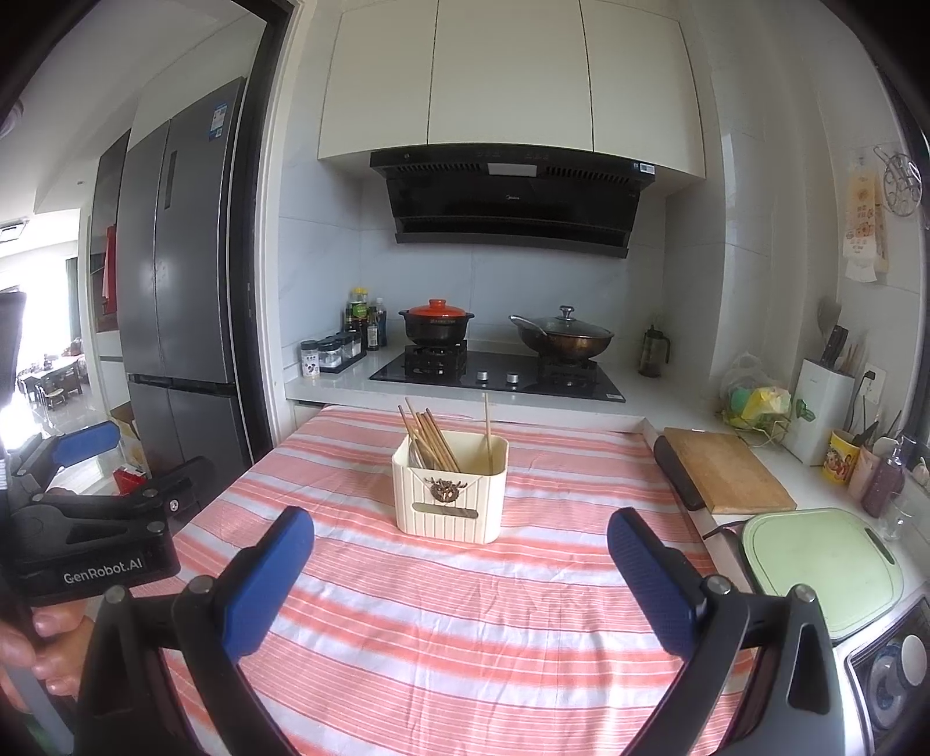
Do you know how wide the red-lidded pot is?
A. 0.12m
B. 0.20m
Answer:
B
